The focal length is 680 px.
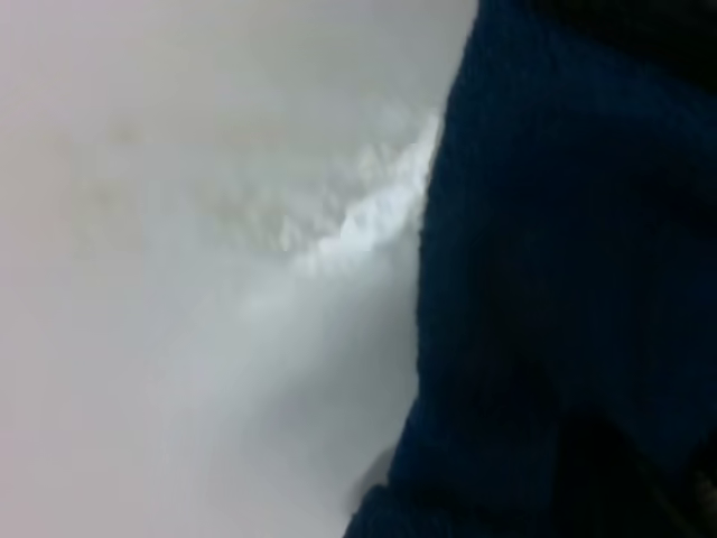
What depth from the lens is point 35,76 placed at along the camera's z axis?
12.9cm

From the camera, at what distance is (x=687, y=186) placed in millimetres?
112

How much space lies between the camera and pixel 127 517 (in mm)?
151

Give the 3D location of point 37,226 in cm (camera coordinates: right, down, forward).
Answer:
(-6.2, -0.9, 13.6)

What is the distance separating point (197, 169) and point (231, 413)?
51 mm

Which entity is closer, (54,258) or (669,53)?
(669,53)

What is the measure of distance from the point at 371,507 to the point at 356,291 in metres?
0.046

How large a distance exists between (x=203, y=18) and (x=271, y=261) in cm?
4.6

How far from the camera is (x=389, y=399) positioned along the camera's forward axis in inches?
5.51

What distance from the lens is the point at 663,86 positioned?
108mm

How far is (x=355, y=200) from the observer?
0.130 meters

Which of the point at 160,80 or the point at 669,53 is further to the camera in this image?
the point at 160,80

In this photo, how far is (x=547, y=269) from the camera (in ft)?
0.387

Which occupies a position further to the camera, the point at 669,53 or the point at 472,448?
the point at 472,448

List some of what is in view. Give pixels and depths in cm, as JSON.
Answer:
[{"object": "rag", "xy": [560, 281], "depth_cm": 11.8}]

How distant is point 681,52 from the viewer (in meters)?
0.107

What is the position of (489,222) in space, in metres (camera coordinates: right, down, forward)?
(0.024, -0.009, 0.118)

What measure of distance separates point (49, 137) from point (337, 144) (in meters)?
0.055
